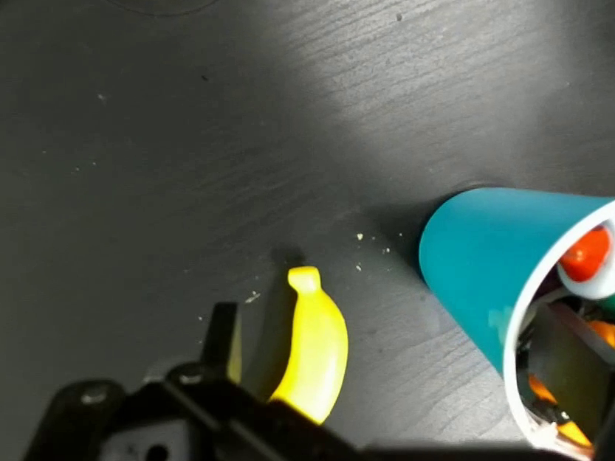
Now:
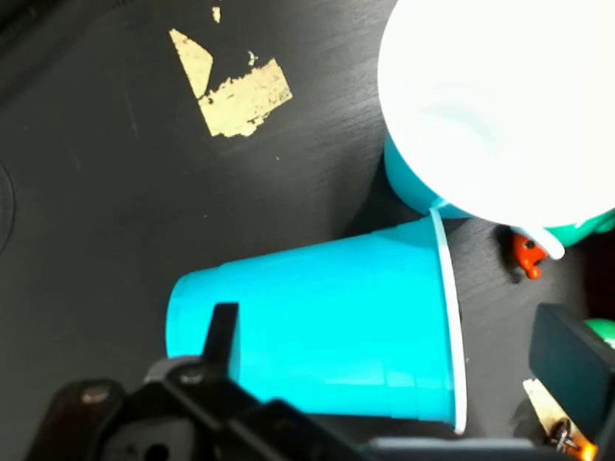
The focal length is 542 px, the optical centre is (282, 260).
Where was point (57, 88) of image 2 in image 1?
out of view
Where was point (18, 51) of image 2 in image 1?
out of view
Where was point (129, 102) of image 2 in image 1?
out of view
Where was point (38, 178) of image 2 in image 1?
out of view
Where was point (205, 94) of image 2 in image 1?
out of view
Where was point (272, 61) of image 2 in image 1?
out of view
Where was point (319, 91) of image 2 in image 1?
out of view
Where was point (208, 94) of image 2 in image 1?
out of view
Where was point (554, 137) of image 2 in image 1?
out of view
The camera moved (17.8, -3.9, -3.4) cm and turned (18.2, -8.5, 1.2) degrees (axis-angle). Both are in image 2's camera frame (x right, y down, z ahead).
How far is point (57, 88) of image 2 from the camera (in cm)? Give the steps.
Same point in image 1: out of view, so can't triangulate
Estimated depth ~ 29.8 cm
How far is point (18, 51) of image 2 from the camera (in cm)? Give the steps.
Same point in image 1: out of view, so can't triangulate
Estimated depth ~ 29.5 cm
